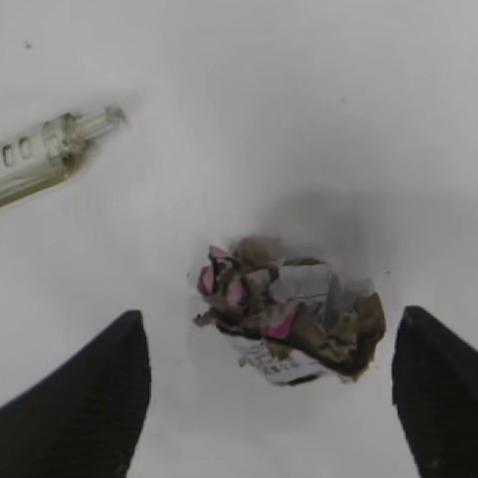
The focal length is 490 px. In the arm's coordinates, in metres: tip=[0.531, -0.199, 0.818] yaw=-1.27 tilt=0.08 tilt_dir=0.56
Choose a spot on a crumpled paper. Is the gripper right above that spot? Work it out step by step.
Crumpled paper: pixel (291, 319)
Where the gripper would land: (268, 305)
Offset right in the picture ≈ 0.006 m
Offset up in the picture ≈ -0.003 m
Picture right, in the arm's axes = (cos(yaw), sin(yaw)) = (cos(-1.27), sin(-1.27)) = (0.296, -0.955)
Picture up, in the arm's axes = (-sin(yaw), cos(yaw)) = (0.955, 0.296)
Move = offset right × picture right + offset up × picture up = 0.006 × (0.296, -0.955) + (-0.003) × (0.955, 0.296) = (-0.001, -0.007) m
Goal = tip + move = (0.531, -0.199) + (-0.001, -0.007) = (0.530, -0.206) m
Distance to move = √((-0.001)² + (-0.007)²) = 0.007 m
Lined up (within 0.02 m)? 0.007 < 0.02, so yes
